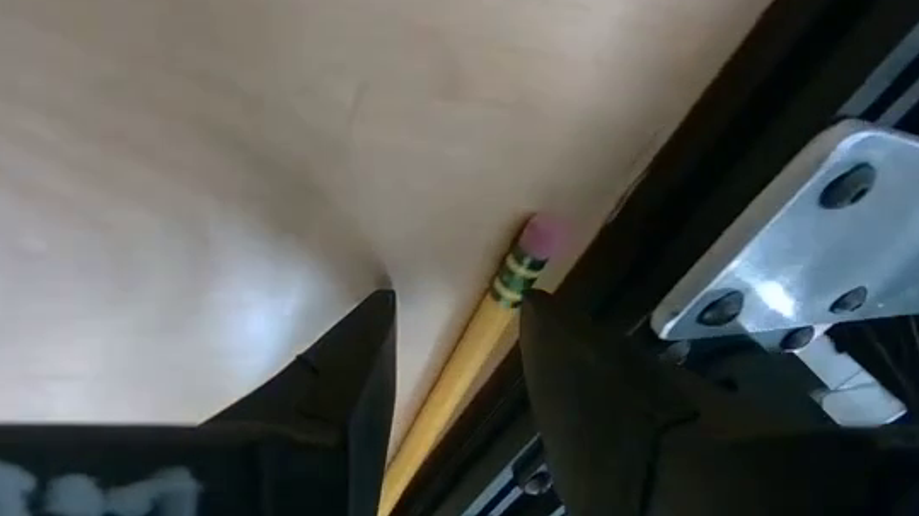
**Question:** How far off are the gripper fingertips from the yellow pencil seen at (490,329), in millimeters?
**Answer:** I estimate 15 millimeters.

